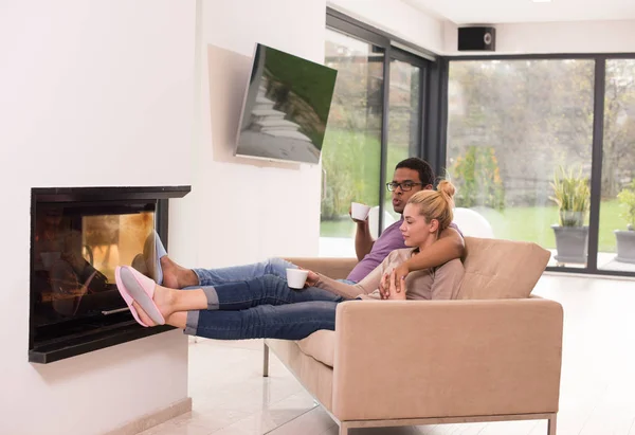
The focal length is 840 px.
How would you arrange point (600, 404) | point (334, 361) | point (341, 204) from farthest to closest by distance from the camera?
1. point (341, 204)
2. point (600, 404)
3. point (334, 361)

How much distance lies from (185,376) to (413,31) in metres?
5.78

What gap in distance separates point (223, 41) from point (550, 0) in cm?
408

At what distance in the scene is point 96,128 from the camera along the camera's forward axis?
112 inches

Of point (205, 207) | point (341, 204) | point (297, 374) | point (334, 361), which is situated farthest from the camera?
point (341, 204)

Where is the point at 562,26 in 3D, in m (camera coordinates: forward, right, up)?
(9.19, 2.69, 2.09)

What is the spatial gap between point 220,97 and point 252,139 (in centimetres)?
34

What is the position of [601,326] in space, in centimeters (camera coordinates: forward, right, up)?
(603, 205, -79)

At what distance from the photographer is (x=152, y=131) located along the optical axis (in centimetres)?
312

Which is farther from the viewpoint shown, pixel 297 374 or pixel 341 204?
pixel 341 204

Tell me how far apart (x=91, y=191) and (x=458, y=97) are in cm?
760

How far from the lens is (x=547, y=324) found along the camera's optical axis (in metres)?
2.89

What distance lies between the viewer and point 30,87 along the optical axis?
8.38 ft

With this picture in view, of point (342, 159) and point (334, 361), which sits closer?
point (334, 361)

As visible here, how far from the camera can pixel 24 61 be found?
2.53m

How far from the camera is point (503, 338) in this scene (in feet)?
9.32

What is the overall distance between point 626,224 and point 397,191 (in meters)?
6.38

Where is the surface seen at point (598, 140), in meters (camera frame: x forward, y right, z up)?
(9.34, 3.14, 0.86)

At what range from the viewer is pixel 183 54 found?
3.27m

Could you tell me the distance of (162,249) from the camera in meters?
3.26

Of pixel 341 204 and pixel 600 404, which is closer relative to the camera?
pixel 600 404

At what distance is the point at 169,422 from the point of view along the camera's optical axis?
10.7ft

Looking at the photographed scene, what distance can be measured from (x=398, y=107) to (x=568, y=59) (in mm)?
2146
